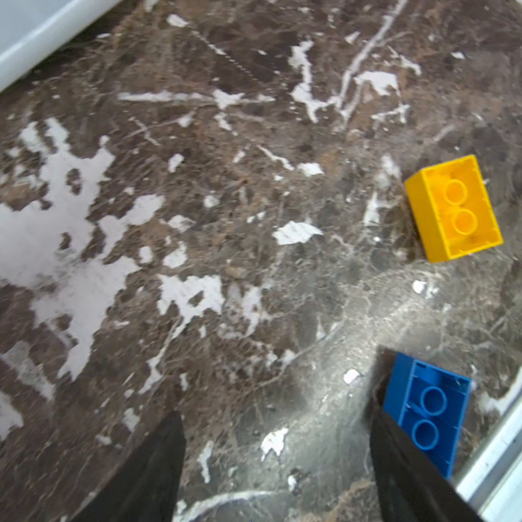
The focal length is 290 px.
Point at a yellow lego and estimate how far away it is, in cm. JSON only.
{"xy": [447, 192], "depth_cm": 16.2}
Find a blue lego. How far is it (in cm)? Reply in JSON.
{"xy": [427, 394], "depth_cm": 15.5}
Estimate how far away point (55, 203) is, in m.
0.169
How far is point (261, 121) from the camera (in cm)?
18.1
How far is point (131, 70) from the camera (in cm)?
17.9
